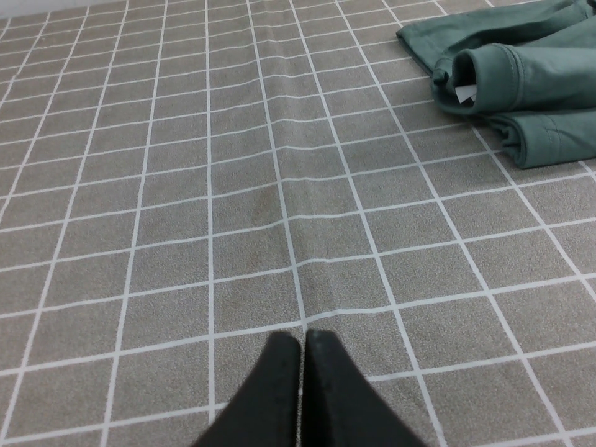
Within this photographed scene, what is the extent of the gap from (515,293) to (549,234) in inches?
1.96

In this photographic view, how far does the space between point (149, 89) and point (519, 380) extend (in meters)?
0.40

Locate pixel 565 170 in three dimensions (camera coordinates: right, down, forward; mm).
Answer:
(167, -33, 354)

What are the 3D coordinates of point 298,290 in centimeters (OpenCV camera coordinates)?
(0.0, 3.6, 30.0)

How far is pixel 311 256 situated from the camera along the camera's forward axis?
31.6cm

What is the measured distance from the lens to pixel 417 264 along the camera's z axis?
30.6 centimetres

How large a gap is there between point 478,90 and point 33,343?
0.969 ft

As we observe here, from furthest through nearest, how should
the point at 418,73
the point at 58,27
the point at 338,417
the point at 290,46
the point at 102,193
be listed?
the point at 58,27 → the point at 290,46 → the point at 418,73 → the point at 102,193 → the point at 338,417

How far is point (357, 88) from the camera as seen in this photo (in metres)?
0.47

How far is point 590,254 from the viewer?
0.30 metres

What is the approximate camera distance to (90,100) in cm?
50.2

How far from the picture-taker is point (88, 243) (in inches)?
13.77

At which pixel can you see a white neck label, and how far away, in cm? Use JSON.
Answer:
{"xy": [464, 92], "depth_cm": 37.5}

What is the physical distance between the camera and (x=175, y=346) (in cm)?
28.0

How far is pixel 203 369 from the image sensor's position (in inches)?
10.50

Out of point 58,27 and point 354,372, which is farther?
point 58,27

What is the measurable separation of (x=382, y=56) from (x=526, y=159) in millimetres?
205
